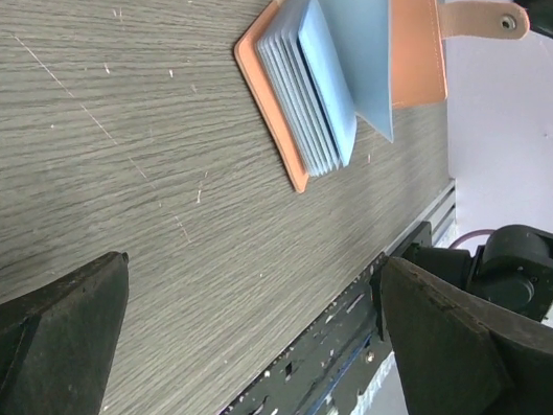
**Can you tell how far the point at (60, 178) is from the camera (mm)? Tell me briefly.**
The point at (60, 178) is at a depth of 153 millimetres.

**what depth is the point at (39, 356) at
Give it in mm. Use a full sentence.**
The range from the camera to the point at (39, 356) is 88 millimetres.

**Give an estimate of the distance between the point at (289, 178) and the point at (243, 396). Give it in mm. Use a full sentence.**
The point at (289, 178) and the point at (243, 396) are 133 millimetres apart.

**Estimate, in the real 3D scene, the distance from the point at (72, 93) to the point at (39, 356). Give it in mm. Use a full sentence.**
The straight-line distance between the point at (72, 93) and the point at (39, 356) is 101 millimetres.

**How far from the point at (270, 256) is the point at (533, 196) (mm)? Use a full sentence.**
A straight line from the point at (533, 196) to the point at (270, 256) would be 590 millimetres long.

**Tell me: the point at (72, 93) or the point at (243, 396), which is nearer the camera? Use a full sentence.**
Comparing the point at (72, 93) and the point at (243, 396), the smaller distance from the camera belongs to the point at (72, 93).

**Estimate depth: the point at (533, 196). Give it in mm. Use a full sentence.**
Along the camera's viewing axis, the point at (533, 196) is 704 millimetres out.

